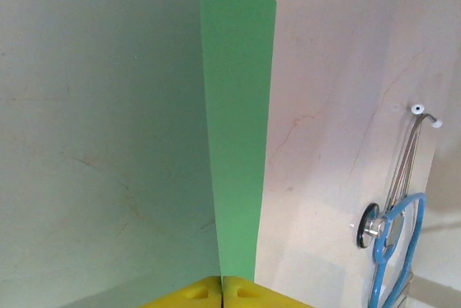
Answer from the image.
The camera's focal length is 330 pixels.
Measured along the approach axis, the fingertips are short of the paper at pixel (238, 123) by 2.8 inches.
